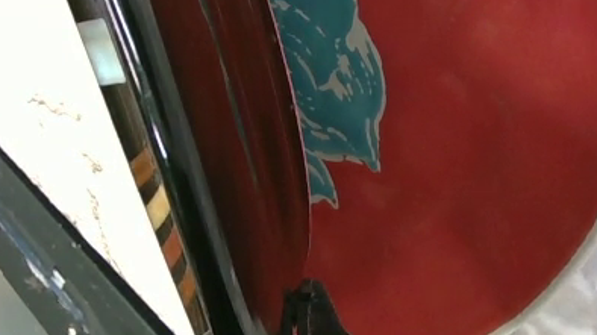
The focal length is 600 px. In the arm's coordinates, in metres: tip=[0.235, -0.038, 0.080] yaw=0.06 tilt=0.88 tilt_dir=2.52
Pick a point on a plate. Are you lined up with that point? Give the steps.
Plate: at (478, 2)
Where the gripper would land, going straight down: (391, 238)
Gap right in the picture ≈ 0.019 m
Gap up in the picture ≈ 0.067 m
Picture right, in the arm's axes = (cos(yaw), sin(yaw)) = (cos(0.06), sin(0.06)) = (0.998, 0.060)
Picture up, in the arm's axes = (-sin(yaw), cos(yaw)) = (-0.060, 0.998)
Move = gap right × picture right + gap up × picture up = 0.019 × (0.998, 0.060) + 0.067 × (-0.060, 0.998) = (0.015, 0.068) m
Target = tip + move = (0.235, -0.038) + (0.015, 0.068) = (0.250, 0.030) m
Distance to move = √(0.015² + 0.068²) = 0.070 m
Lined up (within 0.02 m)? 0.070 ≥ 0.02, so no
